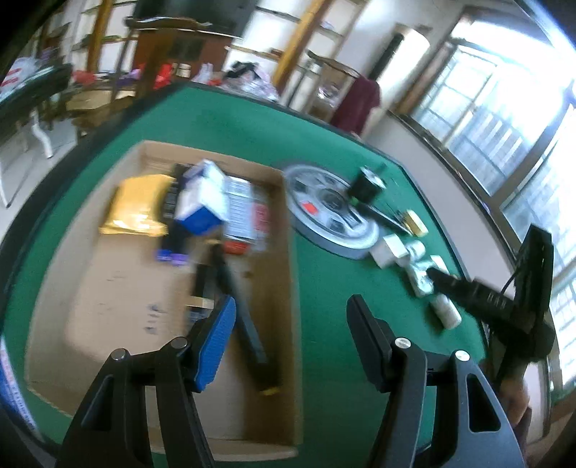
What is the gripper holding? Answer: Nothing, it looks empty
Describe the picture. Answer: A black gripper is over a green tabletop with an open cardboard box of assorted items on the left and more small objects scattered toward the back and right.
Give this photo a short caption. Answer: Gripper above a cluttered green table
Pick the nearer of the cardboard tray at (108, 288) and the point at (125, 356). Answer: the point at (125, 356)
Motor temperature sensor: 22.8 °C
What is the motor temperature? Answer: The motor temperature is 22.8 °C.
